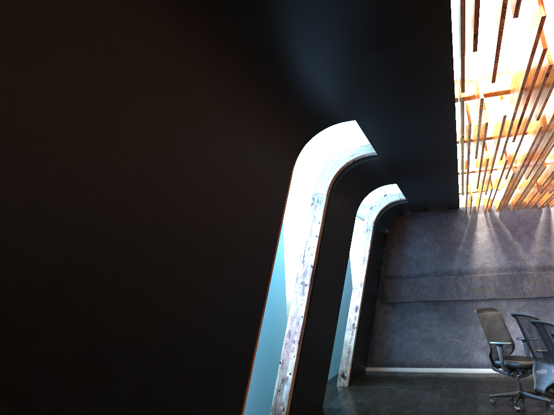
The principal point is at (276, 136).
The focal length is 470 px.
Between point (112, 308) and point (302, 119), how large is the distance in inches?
88.5

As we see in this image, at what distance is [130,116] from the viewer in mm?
2349

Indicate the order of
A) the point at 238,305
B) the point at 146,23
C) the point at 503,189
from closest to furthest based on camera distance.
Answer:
the point at 146,23, the point at 238,305, the point at 503,189

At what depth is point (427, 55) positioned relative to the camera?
3.25 m

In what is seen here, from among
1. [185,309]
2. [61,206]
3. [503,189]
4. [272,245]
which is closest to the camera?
[61,206]

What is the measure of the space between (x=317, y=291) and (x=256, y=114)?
119 inches

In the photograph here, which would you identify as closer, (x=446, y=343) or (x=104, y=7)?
(x=104, y=7)

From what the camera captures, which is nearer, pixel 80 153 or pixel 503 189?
pixel 80 153

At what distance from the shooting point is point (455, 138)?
504 centimetres

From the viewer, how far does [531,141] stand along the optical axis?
16.2 feet

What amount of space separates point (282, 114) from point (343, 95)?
0.52 m

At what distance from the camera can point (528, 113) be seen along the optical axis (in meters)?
4.11

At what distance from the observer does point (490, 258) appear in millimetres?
9317

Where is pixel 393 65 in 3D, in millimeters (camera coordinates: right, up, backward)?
(827, 506, -3365)

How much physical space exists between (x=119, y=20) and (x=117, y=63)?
0.20 m

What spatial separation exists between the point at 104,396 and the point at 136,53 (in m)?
1.74

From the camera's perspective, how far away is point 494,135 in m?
4.98

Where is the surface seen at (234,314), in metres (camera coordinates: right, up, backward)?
(-0.33, -1.38, -3.68)

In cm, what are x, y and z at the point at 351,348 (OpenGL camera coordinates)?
(129, -367, -820)

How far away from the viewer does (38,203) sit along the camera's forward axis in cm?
191

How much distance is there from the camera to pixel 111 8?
6.96ft

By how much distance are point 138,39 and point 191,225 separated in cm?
123

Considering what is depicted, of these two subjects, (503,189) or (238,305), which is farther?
(503,189)
